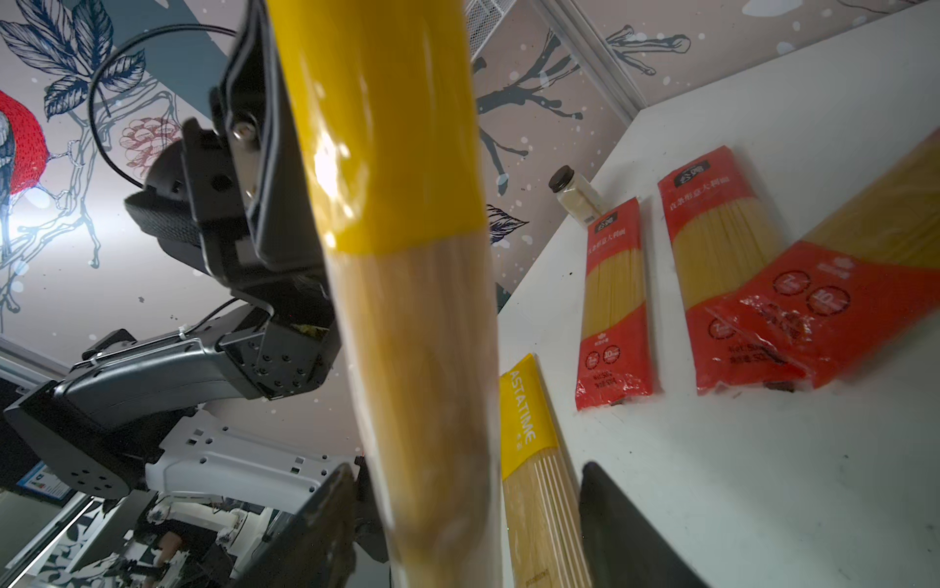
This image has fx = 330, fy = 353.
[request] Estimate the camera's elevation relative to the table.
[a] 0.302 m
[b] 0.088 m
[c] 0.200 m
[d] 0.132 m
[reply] [a] 0.302 m
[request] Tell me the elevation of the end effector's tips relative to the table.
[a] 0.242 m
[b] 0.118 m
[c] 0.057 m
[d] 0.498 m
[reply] [a] 0.242 m
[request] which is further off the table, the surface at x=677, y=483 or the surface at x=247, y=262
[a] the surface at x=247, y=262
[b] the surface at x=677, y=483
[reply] [a] the surface at x=247, y=262
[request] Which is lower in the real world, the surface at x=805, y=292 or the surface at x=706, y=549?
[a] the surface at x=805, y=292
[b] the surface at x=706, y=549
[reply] [b] the surface at x=706, y=549
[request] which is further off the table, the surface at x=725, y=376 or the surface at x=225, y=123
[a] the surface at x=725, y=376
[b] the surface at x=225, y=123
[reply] [b] the surface at x=225, y=123
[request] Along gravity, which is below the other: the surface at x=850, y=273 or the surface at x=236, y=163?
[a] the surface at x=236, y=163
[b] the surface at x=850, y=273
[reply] [b] the surface at x=850, y=273
